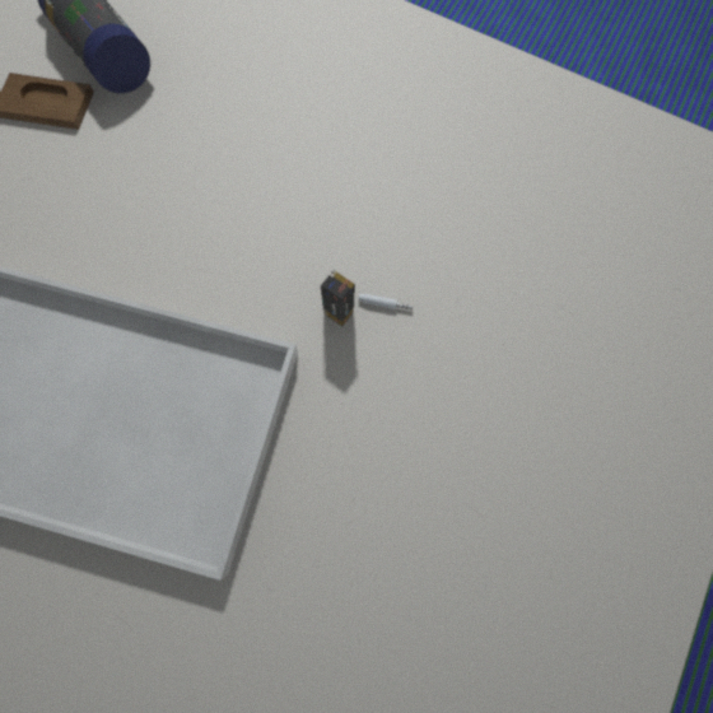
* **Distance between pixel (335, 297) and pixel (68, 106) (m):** 0.322
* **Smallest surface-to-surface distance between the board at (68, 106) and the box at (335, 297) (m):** 0.288
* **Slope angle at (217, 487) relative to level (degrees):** 0
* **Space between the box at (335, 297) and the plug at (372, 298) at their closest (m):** 0.010
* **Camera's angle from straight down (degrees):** 16
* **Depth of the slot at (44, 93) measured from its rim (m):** 0.006
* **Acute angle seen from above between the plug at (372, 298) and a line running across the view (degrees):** 12
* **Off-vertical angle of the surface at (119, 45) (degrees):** 0
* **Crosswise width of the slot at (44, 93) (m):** 0.022
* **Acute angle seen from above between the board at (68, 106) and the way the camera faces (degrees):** 85
